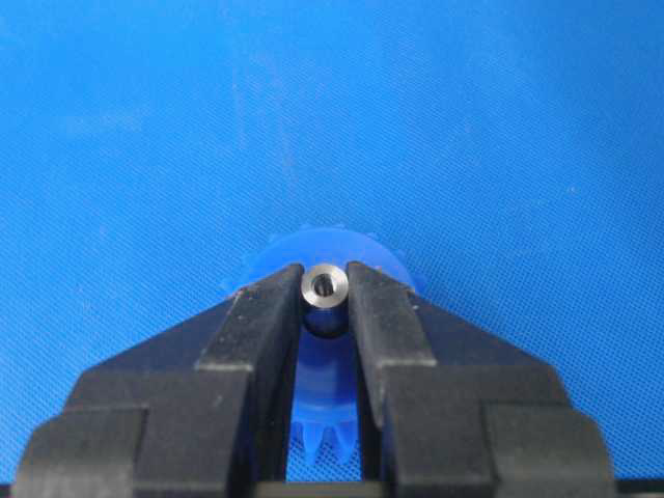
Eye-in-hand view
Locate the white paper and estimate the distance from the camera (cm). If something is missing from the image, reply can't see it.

can't see it

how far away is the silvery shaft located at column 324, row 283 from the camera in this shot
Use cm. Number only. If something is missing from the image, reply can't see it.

14.4

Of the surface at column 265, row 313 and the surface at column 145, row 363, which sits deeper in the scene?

surface at column 265, row 313

